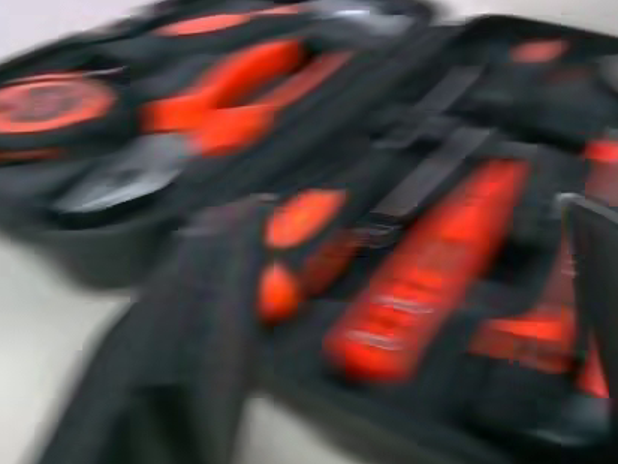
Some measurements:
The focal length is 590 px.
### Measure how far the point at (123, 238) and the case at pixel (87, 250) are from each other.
About 1.1 cm.

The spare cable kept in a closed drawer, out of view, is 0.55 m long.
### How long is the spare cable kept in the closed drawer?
The spare cable is 0.55 m long.

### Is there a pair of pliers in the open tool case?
yes, there is

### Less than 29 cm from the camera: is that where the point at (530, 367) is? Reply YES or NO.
YES.

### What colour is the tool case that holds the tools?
black or dark grey

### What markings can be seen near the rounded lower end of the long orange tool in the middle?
short pale lines

